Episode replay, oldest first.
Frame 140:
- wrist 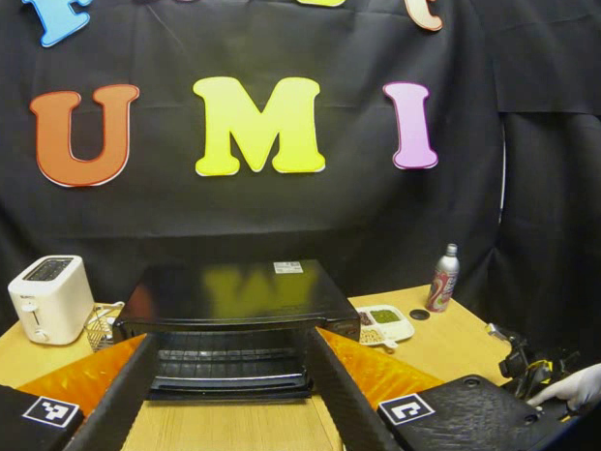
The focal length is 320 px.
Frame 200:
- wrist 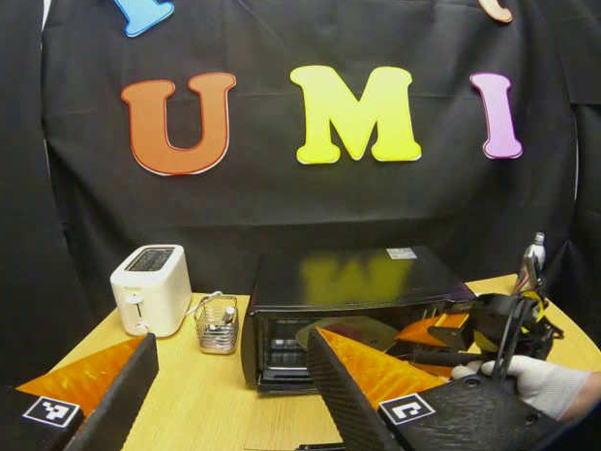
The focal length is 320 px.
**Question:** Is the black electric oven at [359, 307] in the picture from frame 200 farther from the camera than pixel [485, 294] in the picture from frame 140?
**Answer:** No.

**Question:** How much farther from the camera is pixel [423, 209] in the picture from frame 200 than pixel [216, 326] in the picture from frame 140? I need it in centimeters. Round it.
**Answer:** 42 cm.

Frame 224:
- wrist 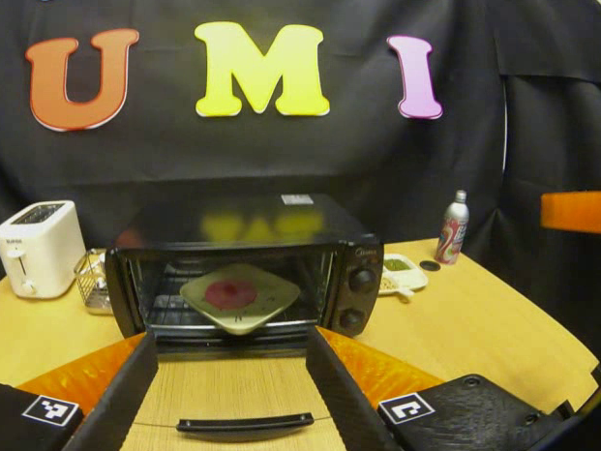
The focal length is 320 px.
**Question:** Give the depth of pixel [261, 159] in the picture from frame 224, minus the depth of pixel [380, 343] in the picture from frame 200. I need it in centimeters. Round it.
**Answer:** 31 cm.

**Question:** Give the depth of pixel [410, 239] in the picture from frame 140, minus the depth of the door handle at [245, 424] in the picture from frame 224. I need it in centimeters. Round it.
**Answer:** 64 cm.

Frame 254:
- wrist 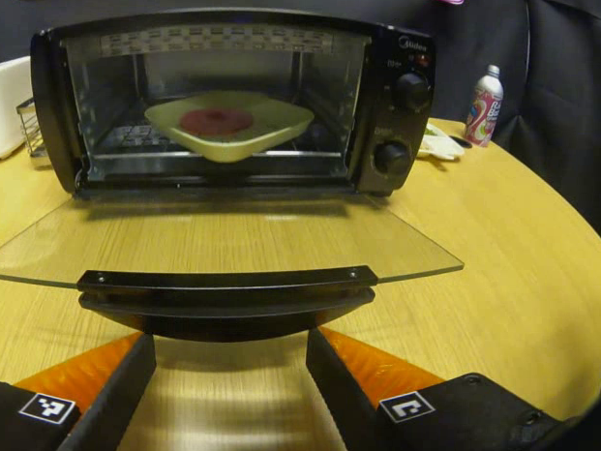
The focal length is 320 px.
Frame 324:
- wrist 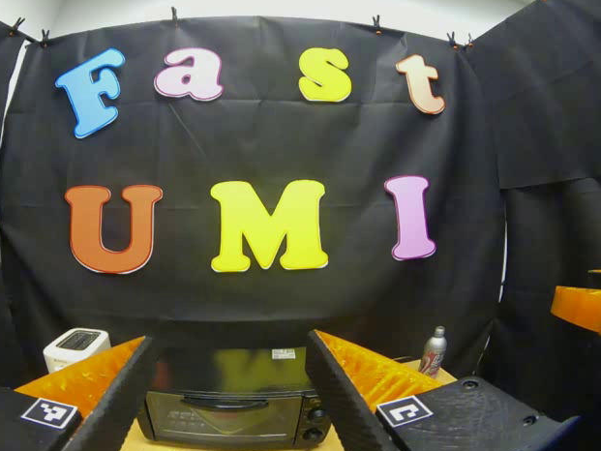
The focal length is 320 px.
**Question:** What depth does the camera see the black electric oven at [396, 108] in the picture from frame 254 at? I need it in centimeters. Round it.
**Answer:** 23 cm.

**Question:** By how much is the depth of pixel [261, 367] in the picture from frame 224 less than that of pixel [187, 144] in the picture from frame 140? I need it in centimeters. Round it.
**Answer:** 30 cm.

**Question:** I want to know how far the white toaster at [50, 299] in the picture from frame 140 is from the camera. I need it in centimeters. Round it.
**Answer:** 39 cm.

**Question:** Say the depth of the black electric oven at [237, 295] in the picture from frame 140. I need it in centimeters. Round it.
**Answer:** 42 cm.

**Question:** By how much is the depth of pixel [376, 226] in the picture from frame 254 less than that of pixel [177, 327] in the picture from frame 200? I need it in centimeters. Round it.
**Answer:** 26 cm.

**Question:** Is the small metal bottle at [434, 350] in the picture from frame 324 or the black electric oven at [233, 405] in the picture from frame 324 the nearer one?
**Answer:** The black electric oven.

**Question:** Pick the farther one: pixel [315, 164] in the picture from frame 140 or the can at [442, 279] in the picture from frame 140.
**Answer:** Pixel [315, 164] in the picture from frame 140.

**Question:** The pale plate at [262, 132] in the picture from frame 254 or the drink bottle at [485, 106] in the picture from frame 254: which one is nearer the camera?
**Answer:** The pale plate.

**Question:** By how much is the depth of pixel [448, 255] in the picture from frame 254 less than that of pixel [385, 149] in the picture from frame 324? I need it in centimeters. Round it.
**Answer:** 67 cm.

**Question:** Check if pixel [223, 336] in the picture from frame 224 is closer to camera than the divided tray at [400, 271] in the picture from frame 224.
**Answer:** Yes.

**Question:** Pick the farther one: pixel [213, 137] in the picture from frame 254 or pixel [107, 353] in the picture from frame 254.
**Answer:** Pixel [213, 137] in the picture from frame 254.

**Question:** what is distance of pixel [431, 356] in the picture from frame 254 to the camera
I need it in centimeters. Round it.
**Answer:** 19 cm.

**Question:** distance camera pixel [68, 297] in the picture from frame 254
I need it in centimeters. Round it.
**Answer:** 17 cm.

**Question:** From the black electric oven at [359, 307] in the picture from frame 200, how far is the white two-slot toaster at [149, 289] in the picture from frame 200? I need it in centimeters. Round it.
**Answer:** 35 cm.

